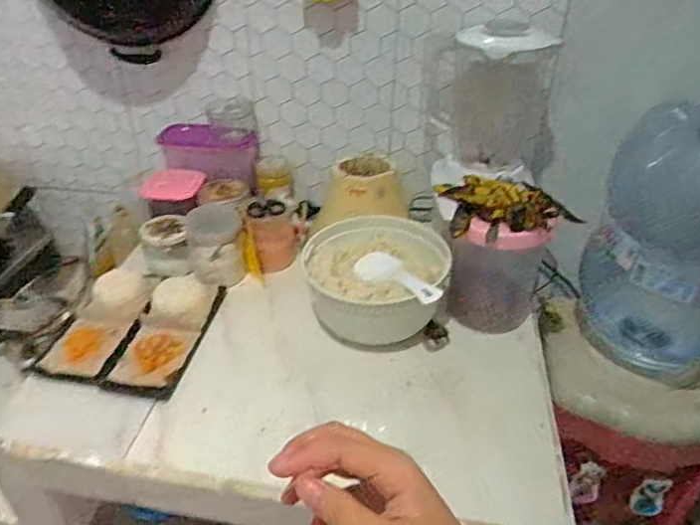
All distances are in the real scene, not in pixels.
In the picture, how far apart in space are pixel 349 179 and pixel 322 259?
0.510 ft

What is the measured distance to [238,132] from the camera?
3.356 feet

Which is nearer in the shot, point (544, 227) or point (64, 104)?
point (544, 227)

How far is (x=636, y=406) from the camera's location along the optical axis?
0.959 m

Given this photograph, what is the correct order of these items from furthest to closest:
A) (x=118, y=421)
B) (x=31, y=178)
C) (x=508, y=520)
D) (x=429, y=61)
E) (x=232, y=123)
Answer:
(x=31, y=178)
(x=232, y=123)
(x=429, y=61)
(x=118, y=421)
(x=508, y=520)

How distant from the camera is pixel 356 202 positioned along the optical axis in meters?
0.905

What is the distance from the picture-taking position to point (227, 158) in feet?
3.449

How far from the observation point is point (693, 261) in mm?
689

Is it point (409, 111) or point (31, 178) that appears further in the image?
point (31, 178)

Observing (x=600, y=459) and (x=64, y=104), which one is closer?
(x=600, y=459)

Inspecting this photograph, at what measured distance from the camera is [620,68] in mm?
759

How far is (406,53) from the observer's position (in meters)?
0.921

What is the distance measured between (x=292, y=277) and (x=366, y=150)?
0.901ft

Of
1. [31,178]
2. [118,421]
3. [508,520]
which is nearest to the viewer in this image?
[508,520]

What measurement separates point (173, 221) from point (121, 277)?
0.432 feet

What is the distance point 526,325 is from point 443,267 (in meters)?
0.176

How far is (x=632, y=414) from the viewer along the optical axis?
96.4cm

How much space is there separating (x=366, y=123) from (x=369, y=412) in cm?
50.7

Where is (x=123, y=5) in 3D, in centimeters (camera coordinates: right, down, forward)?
(-38.6, -43.8, 93.7)

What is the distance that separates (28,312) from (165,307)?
12.45 inches

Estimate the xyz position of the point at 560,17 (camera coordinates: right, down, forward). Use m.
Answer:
(0.312, -0.365, 0.857)

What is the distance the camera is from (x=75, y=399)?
71.3 cm

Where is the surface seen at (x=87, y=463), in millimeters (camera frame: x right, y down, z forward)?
(-307, 235, 638)
